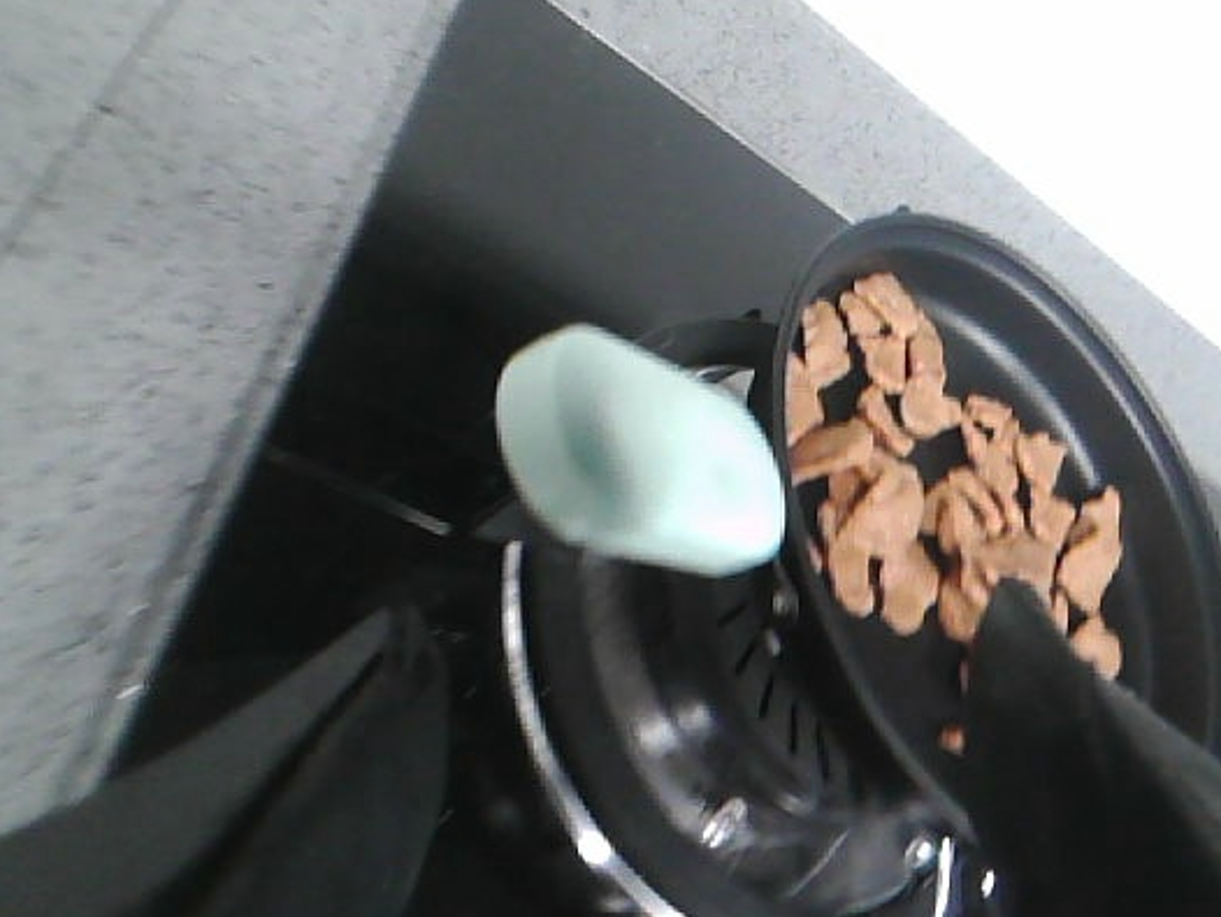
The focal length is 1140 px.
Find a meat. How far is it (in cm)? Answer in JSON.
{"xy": [871, 407], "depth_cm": 27.5}
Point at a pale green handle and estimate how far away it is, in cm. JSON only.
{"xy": [634, 460], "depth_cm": 16.0}
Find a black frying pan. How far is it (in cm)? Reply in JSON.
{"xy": [1022, 344], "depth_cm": 32.8}
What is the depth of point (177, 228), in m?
0.260
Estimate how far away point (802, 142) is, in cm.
43.0
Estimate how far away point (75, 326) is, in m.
0.238
